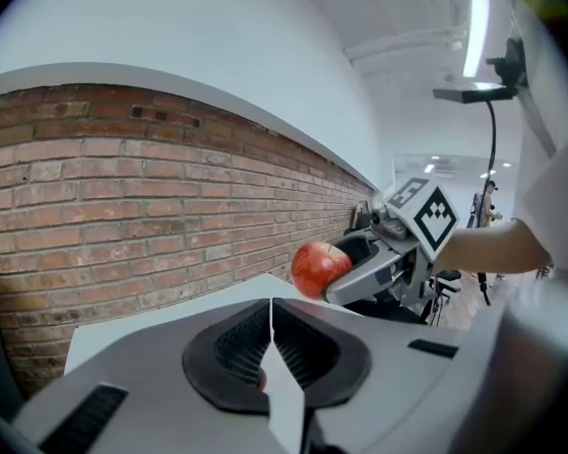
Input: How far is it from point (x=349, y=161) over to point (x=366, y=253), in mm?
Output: about 1136 millimetres
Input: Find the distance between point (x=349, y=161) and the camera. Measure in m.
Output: about 1.128 metres
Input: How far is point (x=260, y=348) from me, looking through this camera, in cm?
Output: about 9.1 centimetres
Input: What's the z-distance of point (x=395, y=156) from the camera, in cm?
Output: about 256.7 centimetres
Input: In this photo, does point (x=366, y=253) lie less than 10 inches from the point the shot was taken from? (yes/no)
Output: yes
